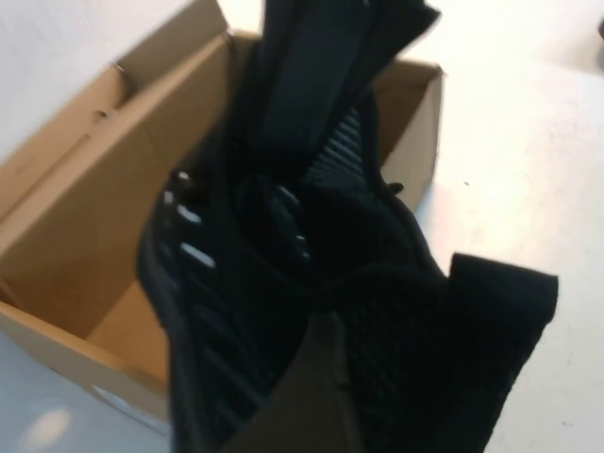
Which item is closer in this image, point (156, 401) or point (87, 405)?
point (156, 401)

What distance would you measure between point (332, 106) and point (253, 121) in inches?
1.03

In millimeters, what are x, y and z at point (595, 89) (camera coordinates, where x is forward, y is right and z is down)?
(583, 300, -152)

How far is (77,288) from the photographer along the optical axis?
46.7 cm

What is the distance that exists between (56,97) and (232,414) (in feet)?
2.024

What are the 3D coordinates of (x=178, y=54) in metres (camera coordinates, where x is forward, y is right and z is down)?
(0.589, -0.122, -0.189)

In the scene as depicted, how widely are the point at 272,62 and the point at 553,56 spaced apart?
0.550m

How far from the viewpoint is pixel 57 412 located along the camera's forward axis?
17.87 inches

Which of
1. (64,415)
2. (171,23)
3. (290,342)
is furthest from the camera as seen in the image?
(171,23)

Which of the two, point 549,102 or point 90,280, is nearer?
point 90,280

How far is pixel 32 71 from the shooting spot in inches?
25.17

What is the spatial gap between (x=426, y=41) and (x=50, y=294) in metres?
0.500

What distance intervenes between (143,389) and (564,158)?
1.393 ft

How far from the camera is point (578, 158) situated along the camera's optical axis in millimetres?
530

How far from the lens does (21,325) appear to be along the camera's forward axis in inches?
14.20

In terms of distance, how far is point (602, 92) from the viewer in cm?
57.9

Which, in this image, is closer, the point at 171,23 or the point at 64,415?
the point at 64,415

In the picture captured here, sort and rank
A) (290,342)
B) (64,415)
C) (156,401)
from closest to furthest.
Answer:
1. (290,342)
2. (156,401)
3. (64,415)

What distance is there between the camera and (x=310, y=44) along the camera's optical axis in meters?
0.176

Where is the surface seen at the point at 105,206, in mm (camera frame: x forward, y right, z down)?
(473, -159, -27)

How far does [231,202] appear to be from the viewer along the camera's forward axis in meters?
0.189

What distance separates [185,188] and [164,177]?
0.330 m

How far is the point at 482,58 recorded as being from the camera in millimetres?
644
